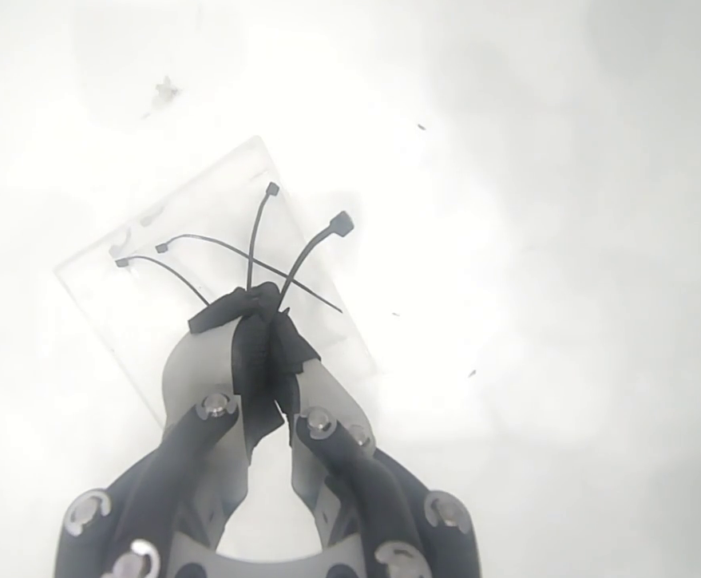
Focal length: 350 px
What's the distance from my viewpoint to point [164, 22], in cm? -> 14.7 centimetres.
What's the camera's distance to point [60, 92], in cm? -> 14.6 centimetres.
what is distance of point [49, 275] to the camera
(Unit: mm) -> 158 millimetres.
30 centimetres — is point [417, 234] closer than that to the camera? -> Yes.
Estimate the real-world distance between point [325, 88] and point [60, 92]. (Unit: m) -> 0.119 metres.
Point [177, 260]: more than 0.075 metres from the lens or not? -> Yes.
